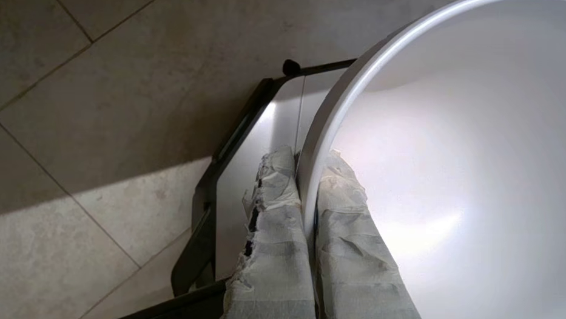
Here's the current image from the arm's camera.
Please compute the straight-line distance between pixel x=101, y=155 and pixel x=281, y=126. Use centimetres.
33.2 cm or so.
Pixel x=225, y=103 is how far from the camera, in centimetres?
It's about 69.2 cm away.
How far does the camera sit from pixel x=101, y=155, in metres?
0.629 m, roughly.
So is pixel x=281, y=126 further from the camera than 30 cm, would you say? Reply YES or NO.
YES
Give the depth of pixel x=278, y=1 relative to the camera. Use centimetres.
That's 70.4 cm.
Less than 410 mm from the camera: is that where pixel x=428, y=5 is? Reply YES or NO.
NO
